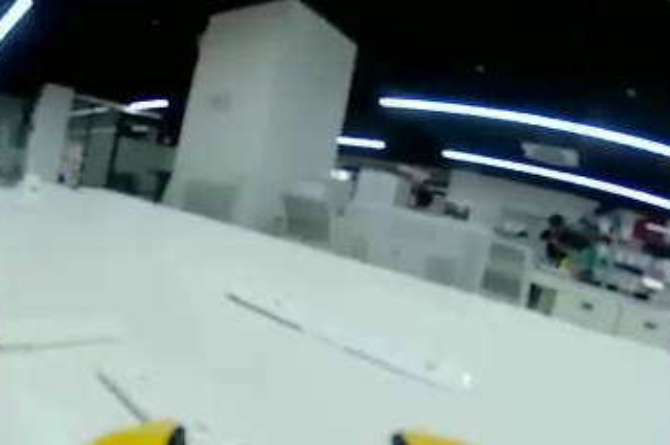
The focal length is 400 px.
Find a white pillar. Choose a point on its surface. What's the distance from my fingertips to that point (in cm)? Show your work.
Where the fingertips would meet: at (313, 404), depth: about 12.8 cm
White pillar: at (273, 71), depth: about 297.2 cm
Forward = object depth - fingertip depth = 297.2 - 12.8 = 284.4 cm
Right of the fingertips: about -5.8 cm
Down from the fingertips: about -137.3 cm
Straight-line distance = sqrt(forward^2 + right^2 + down^2) = sqrt(284.4^2 + (-5.8)^2 + (-137.3)^2) = 315.9 cm
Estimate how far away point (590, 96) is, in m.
3.132
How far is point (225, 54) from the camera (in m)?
3.278
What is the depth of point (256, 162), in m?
2.997
